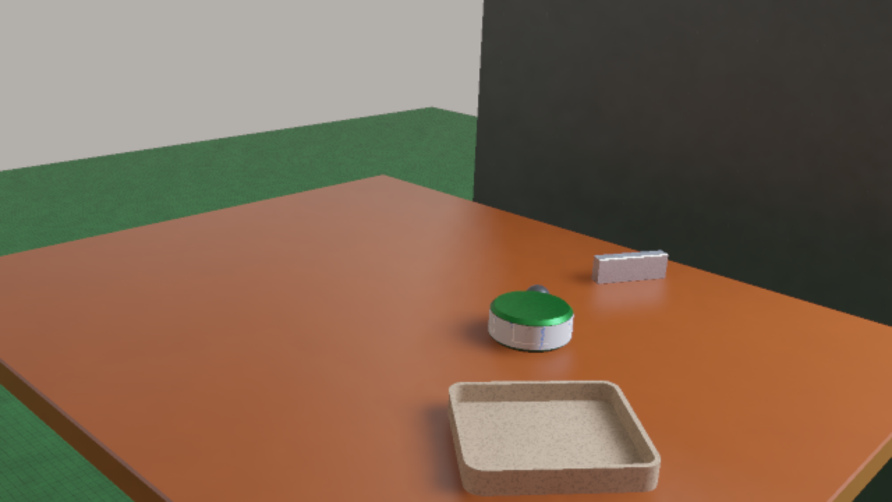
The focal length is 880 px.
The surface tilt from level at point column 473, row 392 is 90 degrees.
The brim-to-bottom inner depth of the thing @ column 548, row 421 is 1.8 centimeters.
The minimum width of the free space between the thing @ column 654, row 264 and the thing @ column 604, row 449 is 29.0 centimeters.
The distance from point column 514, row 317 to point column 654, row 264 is 28.0 centimeters.
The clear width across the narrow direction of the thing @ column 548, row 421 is 12.6 centimeters.
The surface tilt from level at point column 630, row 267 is 90 degrees.
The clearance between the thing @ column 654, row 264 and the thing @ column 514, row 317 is 13.7 centimeters.
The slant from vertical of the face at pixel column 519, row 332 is 0 degrees.
